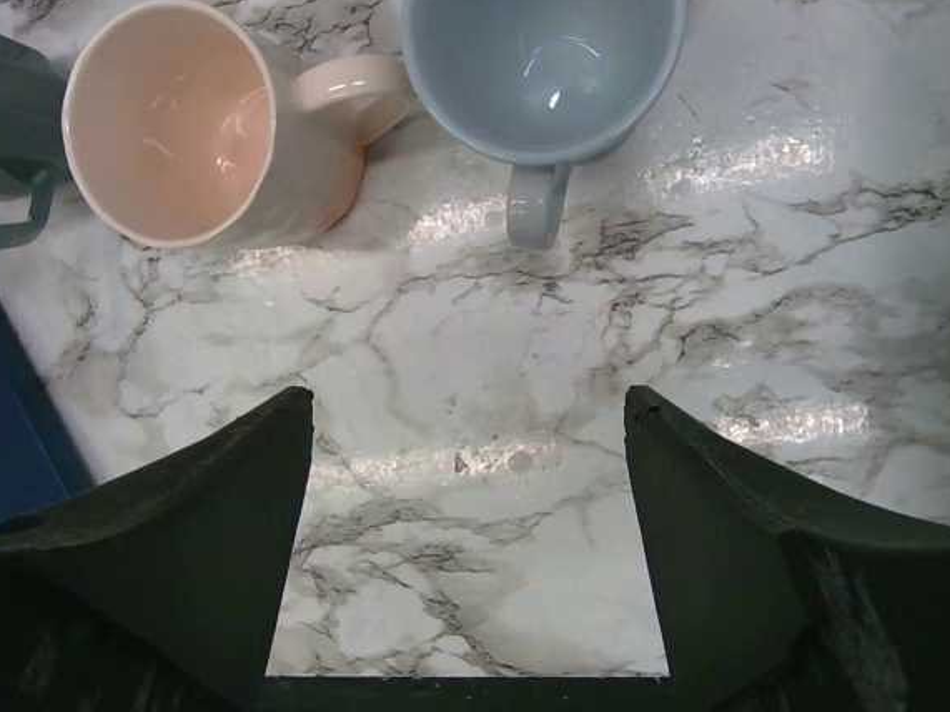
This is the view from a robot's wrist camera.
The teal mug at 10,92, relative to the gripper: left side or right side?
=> Left
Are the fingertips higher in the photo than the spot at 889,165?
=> No
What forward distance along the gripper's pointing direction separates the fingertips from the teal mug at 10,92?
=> 17.2 cm
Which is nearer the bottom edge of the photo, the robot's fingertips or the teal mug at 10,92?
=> The robot's fingertips
